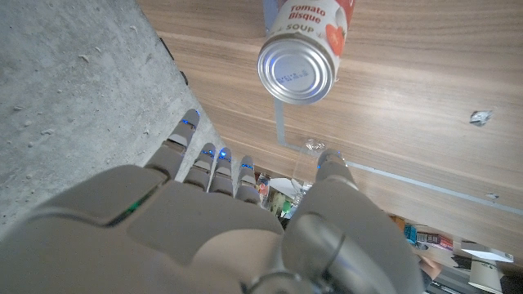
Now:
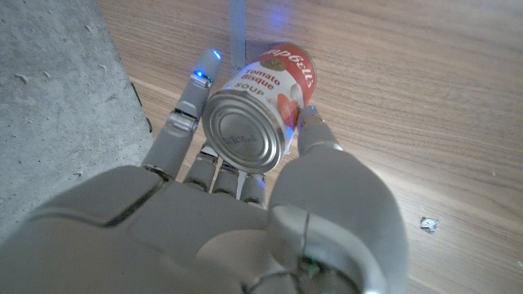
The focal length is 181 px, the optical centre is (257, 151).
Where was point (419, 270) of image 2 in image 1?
[462, 164]
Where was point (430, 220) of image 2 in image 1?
[482, 112]
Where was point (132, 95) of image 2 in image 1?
[164, 51]
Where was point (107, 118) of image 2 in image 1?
[151, 79]
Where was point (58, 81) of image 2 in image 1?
[107, 53]
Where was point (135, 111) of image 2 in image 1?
[169, 67]
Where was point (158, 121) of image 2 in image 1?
[192, 71]
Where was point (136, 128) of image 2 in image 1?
[174, 83]
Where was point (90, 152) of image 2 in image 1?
[148, 113]
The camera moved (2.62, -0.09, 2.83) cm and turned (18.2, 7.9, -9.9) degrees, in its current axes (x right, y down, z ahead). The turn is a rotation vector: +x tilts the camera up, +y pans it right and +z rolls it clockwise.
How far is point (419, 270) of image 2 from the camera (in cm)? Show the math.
In image 1: (462, 164)
Lens distortion: small, but non-square pixels can throw off triangulation
Estimated depth: about 29.0 cm
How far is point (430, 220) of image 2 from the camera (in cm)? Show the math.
In image 1: (482, 112)
Lens distortion: small, but non-square pixels can throw off triangulation
Estimated depth: about 22.6 cm
